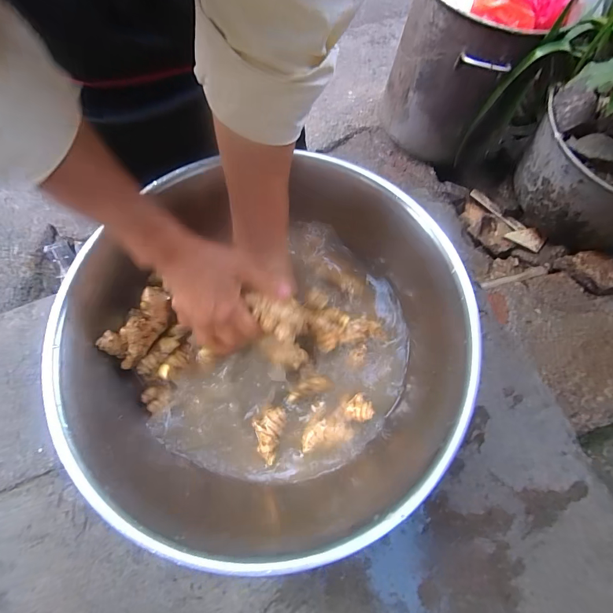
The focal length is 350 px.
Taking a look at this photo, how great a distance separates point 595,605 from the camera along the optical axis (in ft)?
1.097

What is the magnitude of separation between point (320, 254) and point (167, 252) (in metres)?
0.208

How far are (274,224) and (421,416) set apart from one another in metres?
0.248

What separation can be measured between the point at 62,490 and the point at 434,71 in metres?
1.020

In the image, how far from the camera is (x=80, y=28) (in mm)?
340

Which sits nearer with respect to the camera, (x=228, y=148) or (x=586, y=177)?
(x=228, y=148)

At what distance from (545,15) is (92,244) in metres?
1.005

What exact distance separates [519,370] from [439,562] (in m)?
0.238

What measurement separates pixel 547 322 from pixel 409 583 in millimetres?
611

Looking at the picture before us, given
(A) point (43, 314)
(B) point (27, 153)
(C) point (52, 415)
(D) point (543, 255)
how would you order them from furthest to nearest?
(D) point (543, 255) → (A) point (43, 314) → (C) point (52, 415) → (B) point (27, 153)

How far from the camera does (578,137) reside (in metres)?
0.675

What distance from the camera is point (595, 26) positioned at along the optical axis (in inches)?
26.66

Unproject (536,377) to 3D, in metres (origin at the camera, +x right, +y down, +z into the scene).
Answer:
(0.287, 0.089, 0.435)

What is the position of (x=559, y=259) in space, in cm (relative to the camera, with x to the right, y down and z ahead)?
(62.7, -11.7, 86.2)

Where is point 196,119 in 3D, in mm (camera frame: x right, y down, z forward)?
(-134, -227, 424)

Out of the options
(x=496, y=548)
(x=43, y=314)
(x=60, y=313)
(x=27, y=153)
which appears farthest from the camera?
(x=43, y=314)

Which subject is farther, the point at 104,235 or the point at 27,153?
the point at 104,235

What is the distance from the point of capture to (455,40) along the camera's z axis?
2.381 ft

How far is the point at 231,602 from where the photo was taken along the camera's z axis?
35.3 centimetres

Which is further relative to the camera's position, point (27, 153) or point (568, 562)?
point (568, 562)

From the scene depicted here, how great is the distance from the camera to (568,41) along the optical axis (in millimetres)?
680

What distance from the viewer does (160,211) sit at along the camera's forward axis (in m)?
0.308

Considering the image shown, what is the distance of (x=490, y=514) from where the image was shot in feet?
1.228
